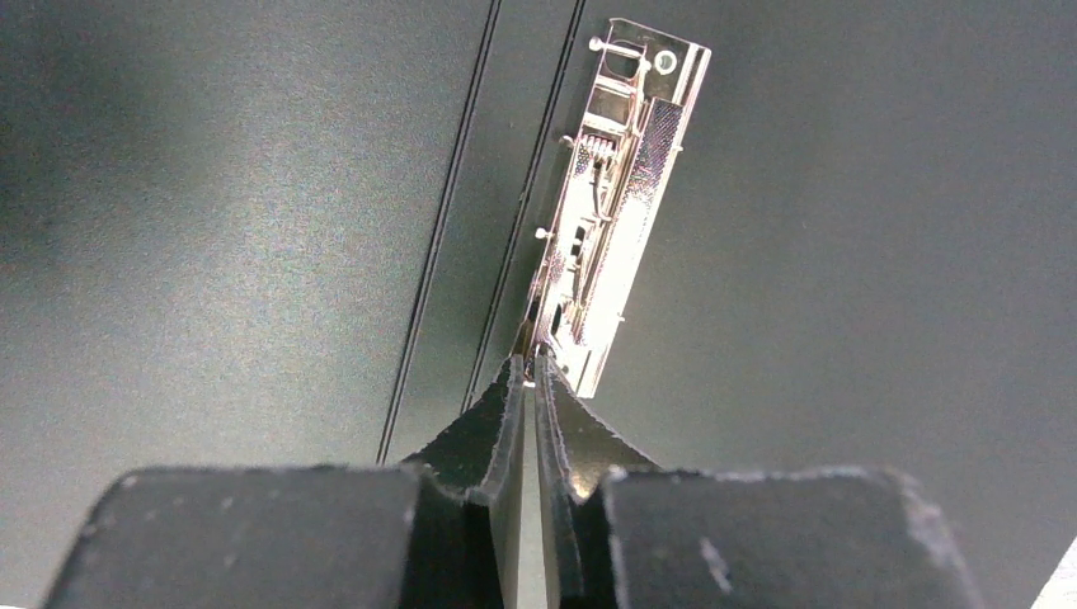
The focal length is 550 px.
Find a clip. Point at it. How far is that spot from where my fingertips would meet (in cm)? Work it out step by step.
Where the fingertips would meet: pixel (531, 369), depth ≈ 14.9 cm
Clip: pixel (652, 64), depth ≈ 14.1 cm
Forward = object depth − fingertip depth = 14.1 − 14.9 = -0.8 cm
Right of the fingertips ≈ 3.1 cm
Down from the fingertips ≈ -8.0 cm
Distance = √(forward² + right² + down²) = √((-0.8)² + 3.1² + (-8.0)²) = 8.6 cm
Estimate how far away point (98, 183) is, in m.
0.13
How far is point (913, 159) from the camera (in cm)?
15.8
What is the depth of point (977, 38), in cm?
15.0
